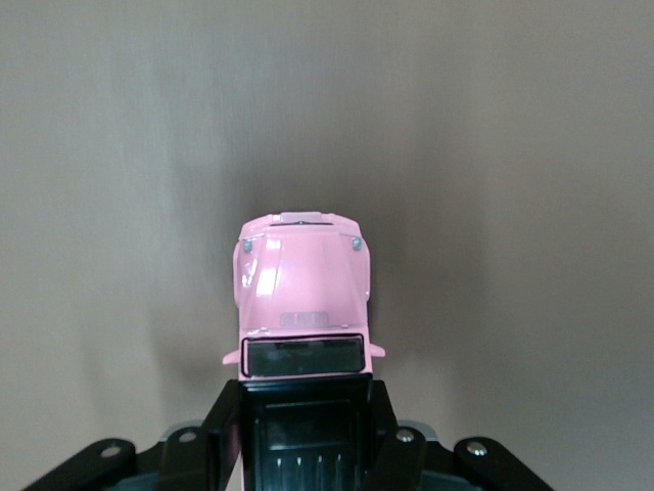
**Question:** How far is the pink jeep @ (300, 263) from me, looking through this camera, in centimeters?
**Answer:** 13.5

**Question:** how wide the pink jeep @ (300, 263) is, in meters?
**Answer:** 0.048

